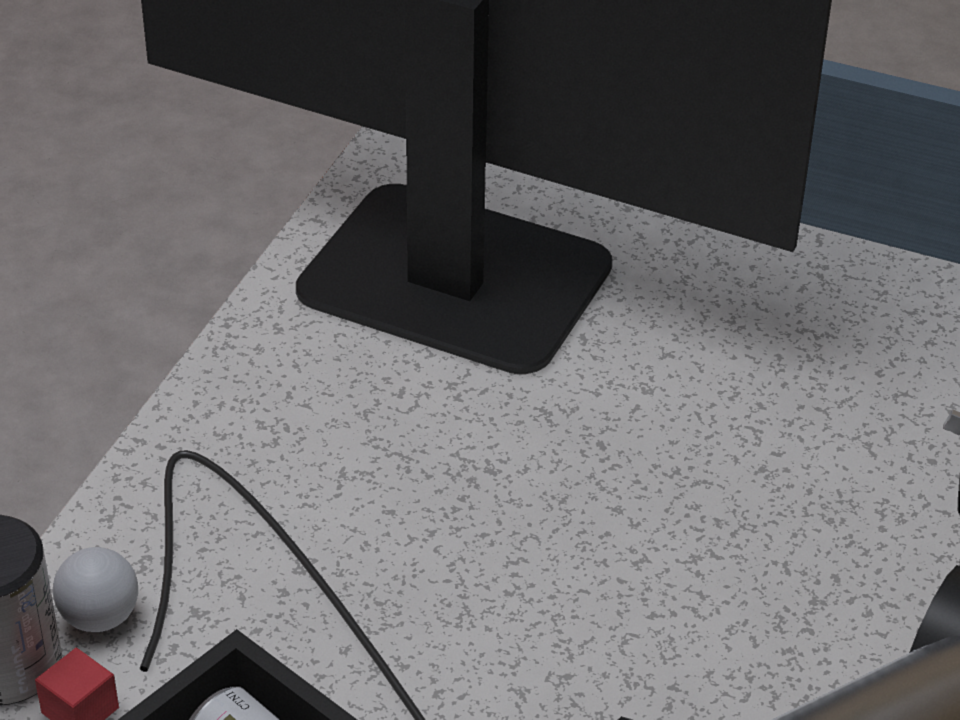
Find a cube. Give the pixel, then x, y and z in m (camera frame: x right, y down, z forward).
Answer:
[77,689], at (-0.256, 0.210, 1.382)

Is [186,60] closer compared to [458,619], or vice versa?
[458,619]

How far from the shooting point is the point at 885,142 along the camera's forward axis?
1.725 metres

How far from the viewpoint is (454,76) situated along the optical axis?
5.173 feet

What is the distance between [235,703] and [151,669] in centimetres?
16.8

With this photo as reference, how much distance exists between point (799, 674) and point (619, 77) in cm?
43.8

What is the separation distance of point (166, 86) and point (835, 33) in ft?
3.606

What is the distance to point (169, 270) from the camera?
10.190 feet

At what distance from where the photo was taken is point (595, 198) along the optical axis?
6.001ft

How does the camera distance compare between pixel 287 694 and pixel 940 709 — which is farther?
pixel 287 694

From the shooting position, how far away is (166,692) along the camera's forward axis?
133.1cm

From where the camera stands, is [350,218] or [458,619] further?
[350,218]

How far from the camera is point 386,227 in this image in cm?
178.0

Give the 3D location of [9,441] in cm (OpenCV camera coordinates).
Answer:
(-61.6, 10.7, 284.0)

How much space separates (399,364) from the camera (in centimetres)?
167.0

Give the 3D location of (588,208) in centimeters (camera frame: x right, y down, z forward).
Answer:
(9.1, -12.7, 181.9)

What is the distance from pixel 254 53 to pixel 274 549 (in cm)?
40.6

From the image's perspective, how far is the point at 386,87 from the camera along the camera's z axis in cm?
164.8
